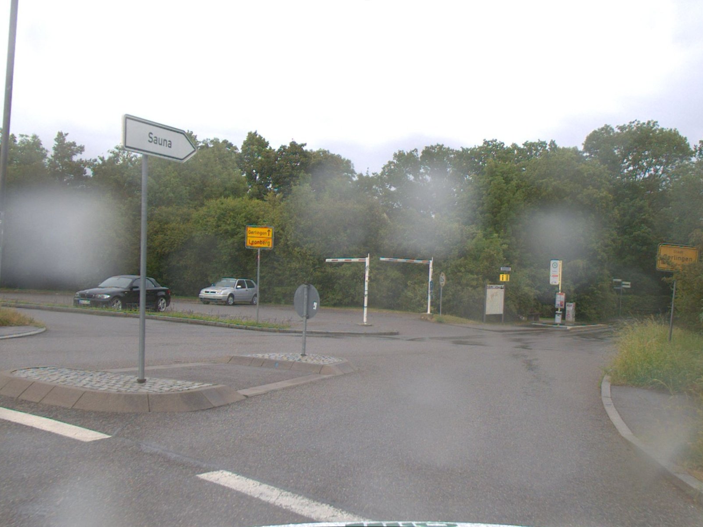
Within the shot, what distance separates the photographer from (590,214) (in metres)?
59.0

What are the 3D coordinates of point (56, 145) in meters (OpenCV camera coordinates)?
(-26.32, -10.04, 63.63)

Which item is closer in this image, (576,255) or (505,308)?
(505,308)

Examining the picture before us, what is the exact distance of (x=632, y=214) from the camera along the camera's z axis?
248ft

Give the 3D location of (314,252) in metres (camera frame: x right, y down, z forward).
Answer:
(-2.14, -0.60, 41.79)

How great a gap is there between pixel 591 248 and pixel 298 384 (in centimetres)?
5253

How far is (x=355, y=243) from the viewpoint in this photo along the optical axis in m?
42.1

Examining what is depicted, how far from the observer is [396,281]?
40961mm

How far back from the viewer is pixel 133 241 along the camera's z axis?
45155mm

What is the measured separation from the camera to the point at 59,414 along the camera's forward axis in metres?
6.46

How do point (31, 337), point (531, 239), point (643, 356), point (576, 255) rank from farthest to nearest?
point (531, 239), point (576, 255), point (31, 337), point (643, 356)

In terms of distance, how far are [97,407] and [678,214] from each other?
248 feet

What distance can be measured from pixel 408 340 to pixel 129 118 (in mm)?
13632

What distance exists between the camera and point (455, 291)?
39011mm

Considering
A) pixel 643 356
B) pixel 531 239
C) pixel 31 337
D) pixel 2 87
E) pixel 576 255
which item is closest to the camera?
pixel 643 356

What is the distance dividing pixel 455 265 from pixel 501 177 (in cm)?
2117

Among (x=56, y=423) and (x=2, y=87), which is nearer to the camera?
(x=56, y=423)

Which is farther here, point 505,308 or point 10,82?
point 505,308

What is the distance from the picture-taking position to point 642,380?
11.7 m

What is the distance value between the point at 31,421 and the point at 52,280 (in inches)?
1714

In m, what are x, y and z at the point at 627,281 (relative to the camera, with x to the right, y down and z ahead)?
(27.85, 1.69, 71.06)

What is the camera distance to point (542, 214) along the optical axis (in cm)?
6000

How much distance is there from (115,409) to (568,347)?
16.9 m
